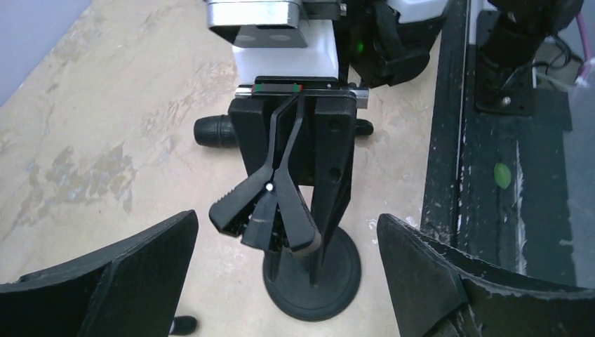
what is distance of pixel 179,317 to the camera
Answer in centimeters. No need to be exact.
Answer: 32 centimeters.
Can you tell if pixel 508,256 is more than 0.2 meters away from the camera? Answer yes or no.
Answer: Yes.
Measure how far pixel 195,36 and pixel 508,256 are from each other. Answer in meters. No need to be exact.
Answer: 0.58 meters.
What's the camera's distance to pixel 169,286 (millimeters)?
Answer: 116 millimeters.
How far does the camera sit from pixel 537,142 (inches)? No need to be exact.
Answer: 15 inches.
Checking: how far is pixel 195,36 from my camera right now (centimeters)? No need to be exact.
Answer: 55 centimeters.
